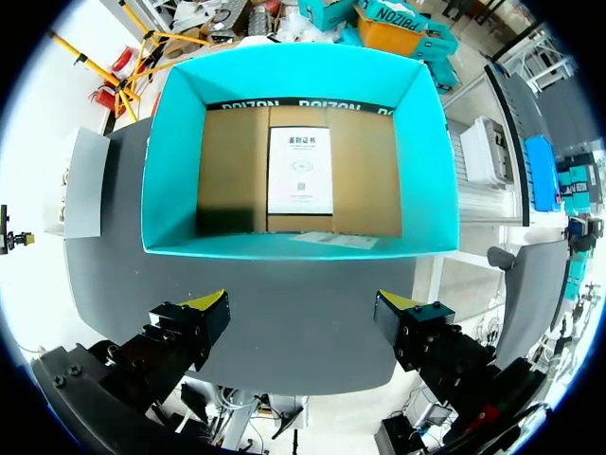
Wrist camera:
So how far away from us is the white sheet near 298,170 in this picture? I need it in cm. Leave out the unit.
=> 34.5
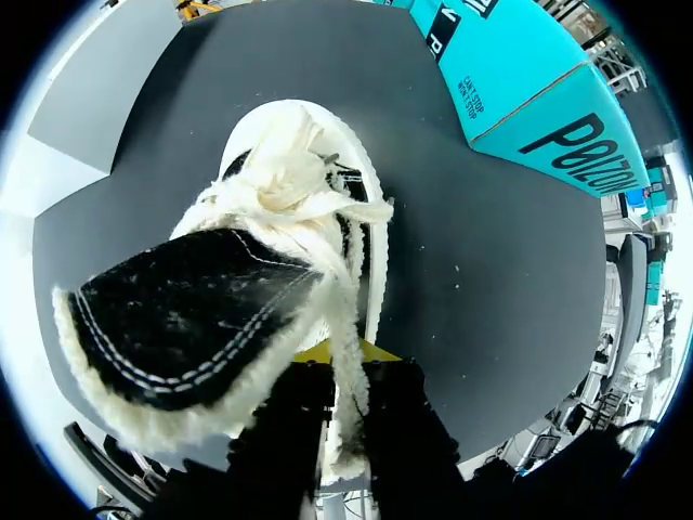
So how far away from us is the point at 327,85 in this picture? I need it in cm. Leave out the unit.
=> 16.7
